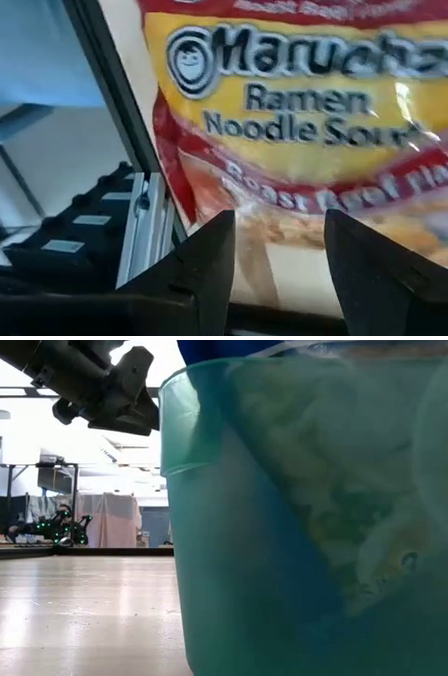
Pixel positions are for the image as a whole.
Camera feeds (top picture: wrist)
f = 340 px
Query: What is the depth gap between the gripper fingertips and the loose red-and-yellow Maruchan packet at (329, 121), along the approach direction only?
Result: 27 millimeters
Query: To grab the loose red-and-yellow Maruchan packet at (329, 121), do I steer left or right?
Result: right
